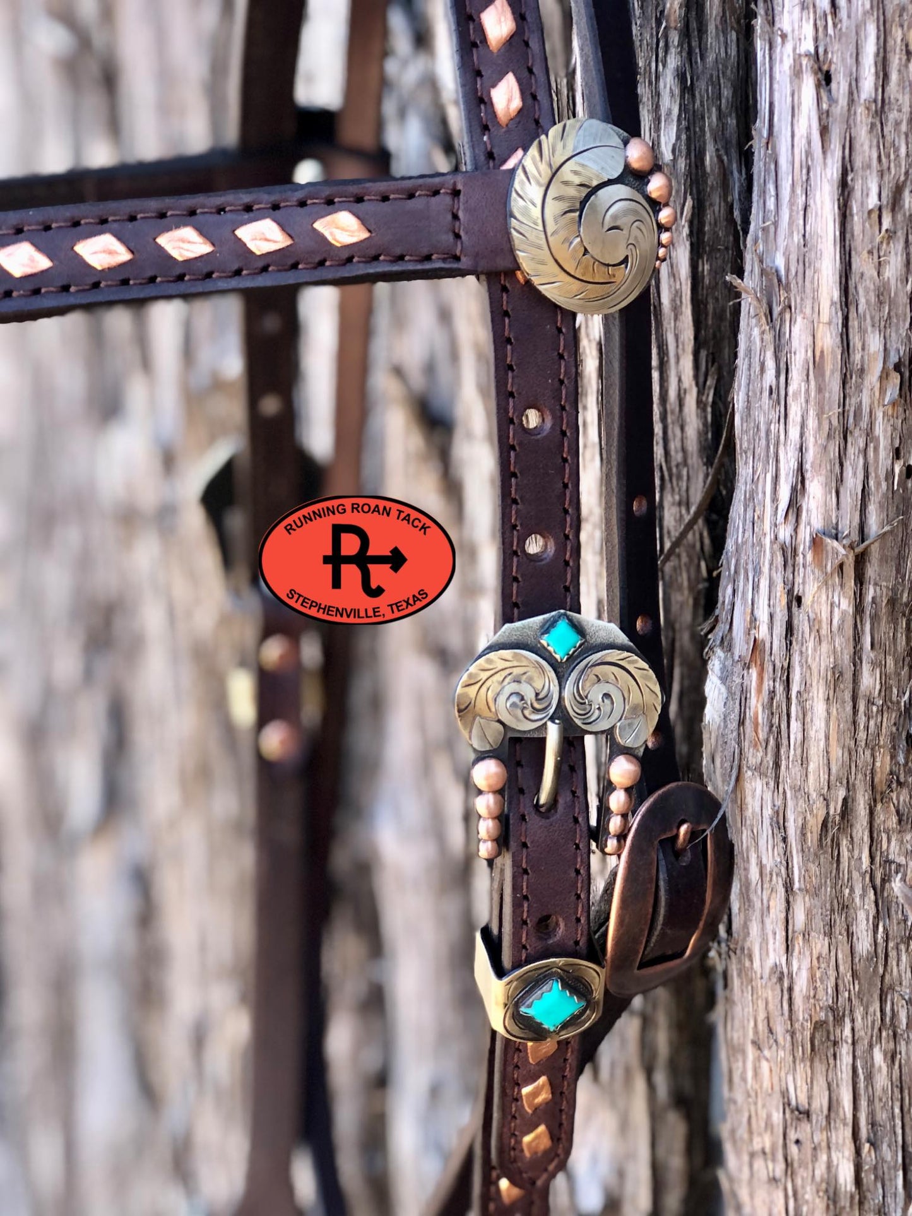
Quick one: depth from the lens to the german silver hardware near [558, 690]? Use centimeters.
25.6 centimeters

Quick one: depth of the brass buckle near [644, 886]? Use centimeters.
26.6 centimeters

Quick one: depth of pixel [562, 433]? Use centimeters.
25.6 centimeters

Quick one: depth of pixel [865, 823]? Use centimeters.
27.6 centimeters

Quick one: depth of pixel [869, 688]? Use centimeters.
27.1 centimeters

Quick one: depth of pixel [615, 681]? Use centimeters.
26.0 centimeters

